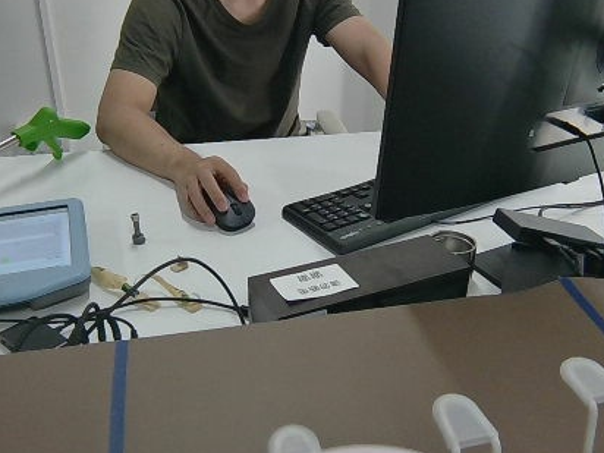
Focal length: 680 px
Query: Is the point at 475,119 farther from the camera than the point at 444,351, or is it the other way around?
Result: the point at 475,119
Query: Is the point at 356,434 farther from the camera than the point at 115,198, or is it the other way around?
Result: the point at 115,198
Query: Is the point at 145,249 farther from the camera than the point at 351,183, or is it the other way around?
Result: the point at 351,183
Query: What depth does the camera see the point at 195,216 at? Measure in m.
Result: 0.95 m
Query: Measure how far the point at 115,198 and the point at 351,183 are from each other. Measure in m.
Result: 0.36 m
